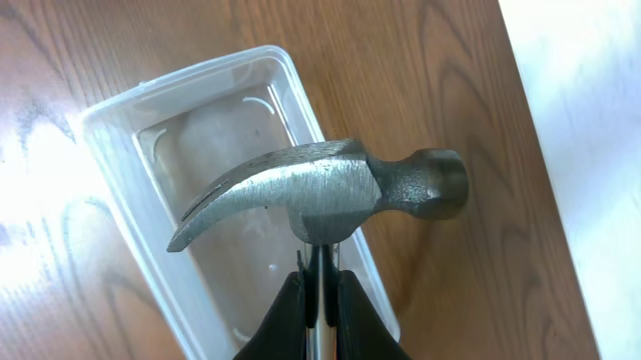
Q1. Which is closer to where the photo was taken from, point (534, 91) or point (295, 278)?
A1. point (295, 278)

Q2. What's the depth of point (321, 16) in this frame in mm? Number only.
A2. 389

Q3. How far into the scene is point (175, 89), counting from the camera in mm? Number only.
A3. 309

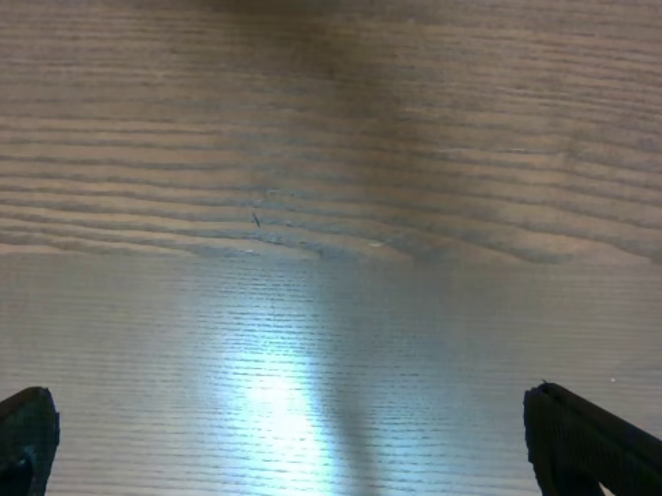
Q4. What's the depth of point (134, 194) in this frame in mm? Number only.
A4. 269

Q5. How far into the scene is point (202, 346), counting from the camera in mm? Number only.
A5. 290

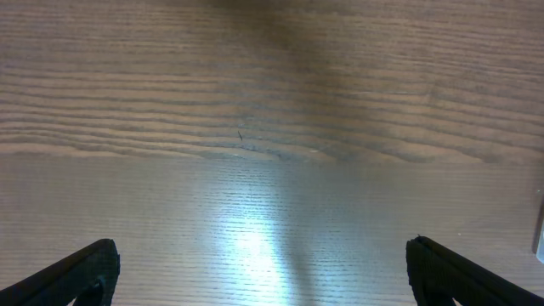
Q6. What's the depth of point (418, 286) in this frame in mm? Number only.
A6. 83

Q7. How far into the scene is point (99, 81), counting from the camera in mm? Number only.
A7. 265

